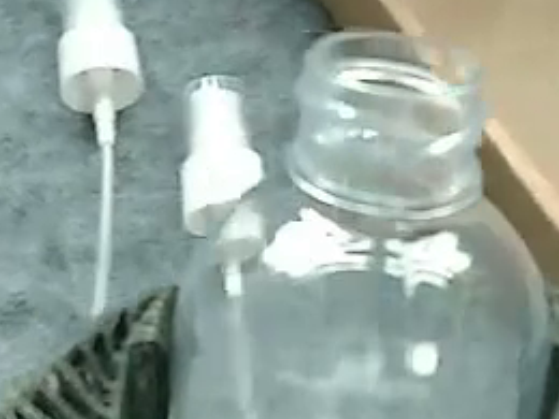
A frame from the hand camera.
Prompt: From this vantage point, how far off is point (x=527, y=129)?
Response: Approx. 275 mm

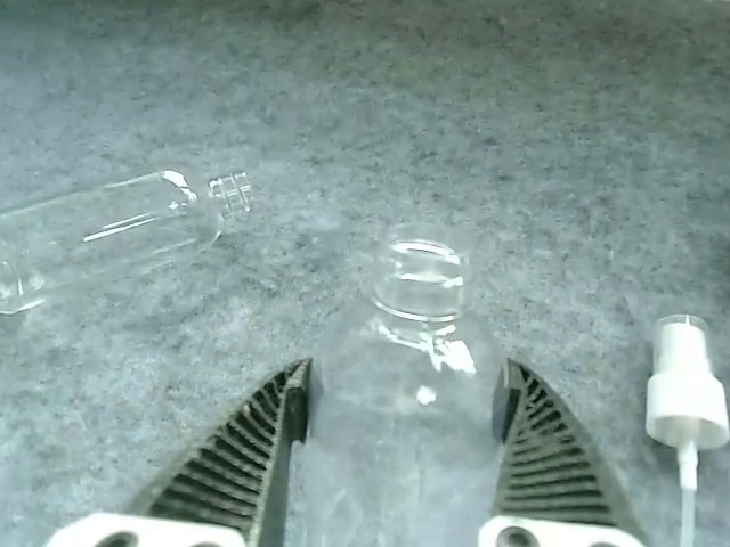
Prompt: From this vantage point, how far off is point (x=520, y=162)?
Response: Approx. 255 mm

